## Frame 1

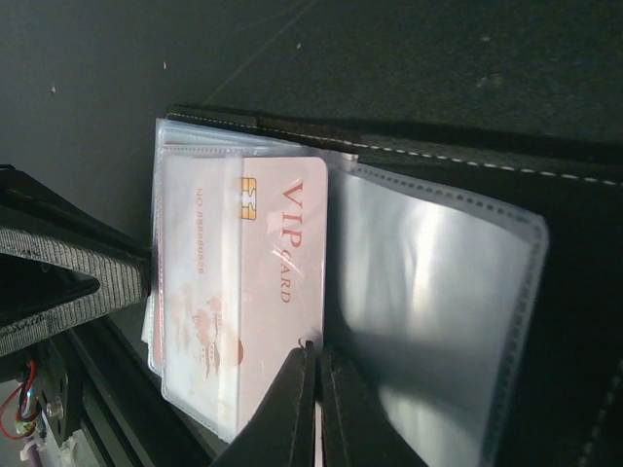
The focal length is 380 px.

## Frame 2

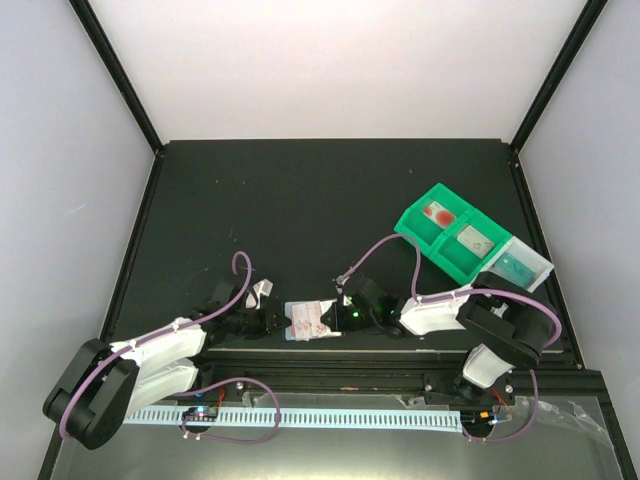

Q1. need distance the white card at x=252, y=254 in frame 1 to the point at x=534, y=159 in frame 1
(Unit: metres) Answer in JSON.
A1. {"value_m": 0.070}

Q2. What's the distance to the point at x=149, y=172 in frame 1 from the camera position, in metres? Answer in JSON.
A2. {"value_m": 0.171}

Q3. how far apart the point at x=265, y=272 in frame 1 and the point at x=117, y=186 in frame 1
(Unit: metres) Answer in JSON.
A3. {"value_m": 0.133}

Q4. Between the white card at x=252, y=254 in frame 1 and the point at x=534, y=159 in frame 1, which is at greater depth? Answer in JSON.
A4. {"value": "white card at x=252, y=254 in frame 1"}

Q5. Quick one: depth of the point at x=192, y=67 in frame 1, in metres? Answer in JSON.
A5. {"value_m": 0.142}

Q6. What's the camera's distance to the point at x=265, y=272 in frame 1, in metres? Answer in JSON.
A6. {"value_m": 0.103}

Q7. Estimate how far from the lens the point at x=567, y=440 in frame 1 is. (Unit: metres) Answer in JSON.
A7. {"value_m": 0.069}

